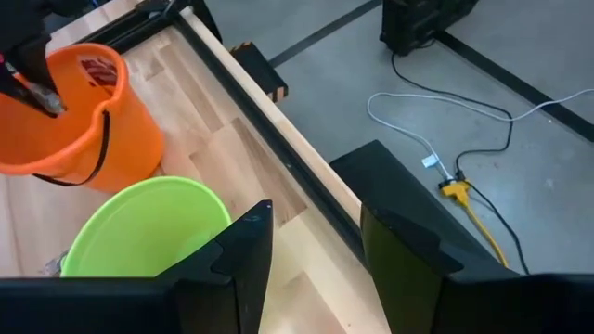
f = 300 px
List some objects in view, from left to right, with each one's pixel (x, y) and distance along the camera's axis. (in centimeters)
- orange bucket: [106, 139]; 29.4 cm
- green plastic bowl: [151, 225]; 30.3 cm
- yellow extension cord: [458, 191]; 113.1 cm

